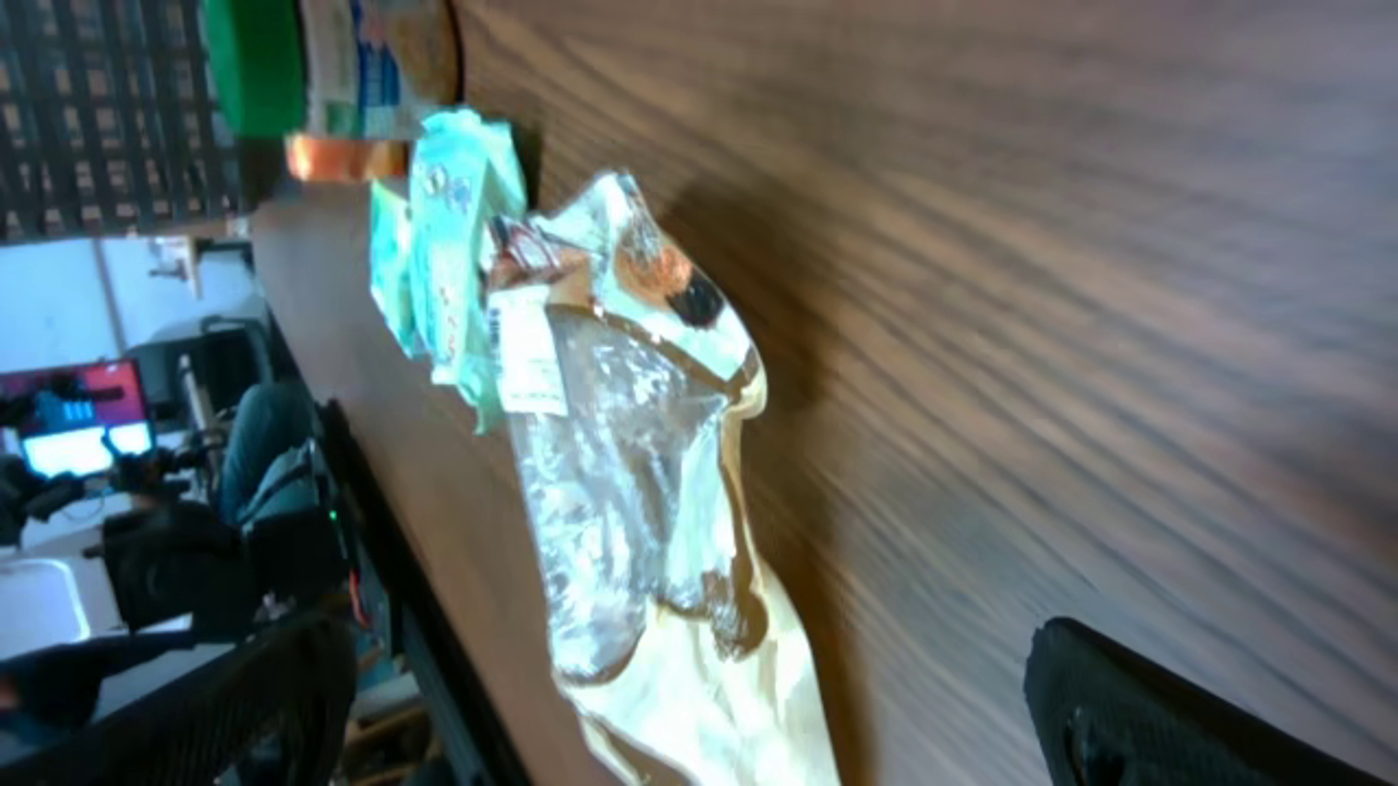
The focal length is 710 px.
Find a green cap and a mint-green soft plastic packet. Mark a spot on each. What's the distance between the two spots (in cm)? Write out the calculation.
Green cap: pixel (265, 77), depth ≈ 25.9 cm
Mint-green soft plastic packet: pixel (468, 177), depth ≈ 27.0 cm
Difference in the image plane ≈ 8.0 cm
Depth difference = 27.0 − 25.9 = 1.1 cm
Straight-line distance = √(difference in the image plane² + depth difference²) = √(8.0² + 1.1²) = 8.1 cm
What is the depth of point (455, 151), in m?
0.278
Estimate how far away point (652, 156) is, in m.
0.212
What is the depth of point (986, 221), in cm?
13.3
